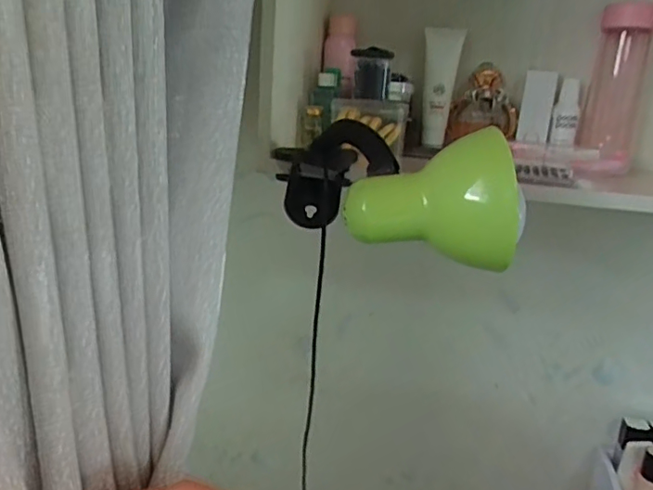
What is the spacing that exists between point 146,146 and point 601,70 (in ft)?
2.038

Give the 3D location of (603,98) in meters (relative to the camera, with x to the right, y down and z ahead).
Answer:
(0.360, -0.190, 0.731)

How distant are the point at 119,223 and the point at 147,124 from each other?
0.200 ft

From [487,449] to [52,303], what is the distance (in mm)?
840

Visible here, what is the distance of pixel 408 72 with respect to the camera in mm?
783

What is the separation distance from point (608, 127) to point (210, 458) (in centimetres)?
92.0

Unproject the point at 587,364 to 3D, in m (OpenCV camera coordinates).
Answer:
(0.410, 0.187, 0.883)

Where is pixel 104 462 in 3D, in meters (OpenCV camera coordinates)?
(-0.143, 0.140, 0.361)

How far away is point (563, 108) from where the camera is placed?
74.1cm

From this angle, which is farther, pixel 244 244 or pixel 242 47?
pixel 244 244

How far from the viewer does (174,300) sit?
1.270 feet

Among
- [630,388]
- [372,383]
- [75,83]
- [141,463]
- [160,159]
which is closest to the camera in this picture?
[75,83]

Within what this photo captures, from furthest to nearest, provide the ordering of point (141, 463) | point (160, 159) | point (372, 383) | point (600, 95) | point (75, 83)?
point (372, 383), point (600, 95), point (141, 463), point (160, 159), point (75, 83)

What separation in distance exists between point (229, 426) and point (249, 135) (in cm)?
67.3

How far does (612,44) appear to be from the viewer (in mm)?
705

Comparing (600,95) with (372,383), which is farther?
(372,383)

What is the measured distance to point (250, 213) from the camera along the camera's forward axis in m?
0.954

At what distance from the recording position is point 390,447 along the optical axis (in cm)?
102.9

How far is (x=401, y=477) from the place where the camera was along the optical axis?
103.2 cm

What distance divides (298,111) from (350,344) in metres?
0.450

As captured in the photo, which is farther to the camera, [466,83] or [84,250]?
[466,83]

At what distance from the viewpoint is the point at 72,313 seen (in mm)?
317

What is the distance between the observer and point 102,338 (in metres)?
0.338
